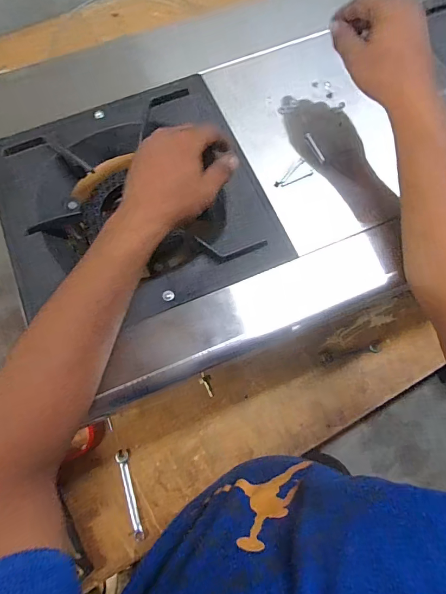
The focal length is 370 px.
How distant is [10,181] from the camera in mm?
447

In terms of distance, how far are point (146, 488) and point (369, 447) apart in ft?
3.460

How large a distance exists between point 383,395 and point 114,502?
19.45 inches

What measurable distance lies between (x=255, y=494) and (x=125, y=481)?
12.79 inches

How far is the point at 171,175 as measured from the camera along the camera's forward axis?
13.03 inches

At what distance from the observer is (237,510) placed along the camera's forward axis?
33.4 cm

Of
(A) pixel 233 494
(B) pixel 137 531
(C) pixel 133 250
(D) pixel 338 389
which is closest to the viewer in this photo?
(C) pixel 133 250

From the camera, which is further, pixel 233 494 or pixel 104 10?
pixel 104 10

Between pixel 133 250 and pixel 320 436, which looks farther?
pixel 320 436

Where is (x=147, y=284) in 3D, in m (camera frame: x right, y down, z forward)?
(-0.083, -0.014, 0.401)

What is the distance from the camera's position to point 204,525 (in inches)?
12.37

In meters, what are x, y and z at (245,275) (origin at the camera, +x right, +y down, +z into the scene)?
(0.025, -0.024, 0.406)

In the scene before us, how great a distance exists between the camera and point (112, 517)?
0.591 metres

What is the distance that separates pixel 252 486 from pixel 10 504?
0.218m

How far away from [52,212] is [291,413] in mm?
490

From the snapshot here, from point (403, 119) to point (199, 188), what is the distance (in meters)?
0.215

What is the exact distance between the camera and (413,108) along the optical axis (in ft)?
1.163

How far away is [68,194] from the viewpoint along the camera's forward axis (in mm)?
465

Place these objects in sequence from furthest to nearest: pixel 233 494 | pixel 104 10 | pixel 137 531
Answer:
pixel 104 10 → pixel 137 531 → pixel 233 494

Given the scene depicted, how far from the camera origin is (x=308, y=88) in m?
0.493

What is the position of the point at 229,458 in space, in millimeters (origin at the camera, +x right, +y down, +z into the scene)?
(10, 272, 616)

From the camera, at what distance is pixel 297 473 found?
0.380 metres

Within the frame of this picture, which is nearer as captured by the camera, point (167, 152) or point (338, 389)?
point (167, 152)
